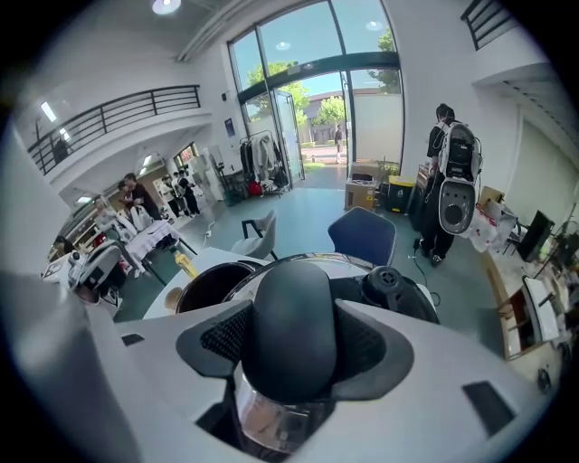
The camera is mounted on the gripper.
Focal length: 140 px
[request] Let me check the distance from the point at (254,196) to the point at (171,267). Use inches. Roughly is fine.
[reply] 119 inches
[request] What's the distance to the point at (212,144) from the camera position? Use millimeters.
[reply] 4041 millimeters
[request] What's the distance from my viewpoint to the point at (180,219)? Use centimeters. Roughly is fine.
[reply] 406 centimeters
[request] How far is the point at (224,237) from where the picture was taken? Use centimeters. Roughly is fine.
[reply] 266 centimeters
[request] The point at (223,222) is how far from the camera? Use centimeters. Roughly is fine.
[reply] 325 centimeters
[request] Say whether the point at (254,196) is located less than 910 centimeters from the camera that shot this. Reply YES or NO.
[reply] YES
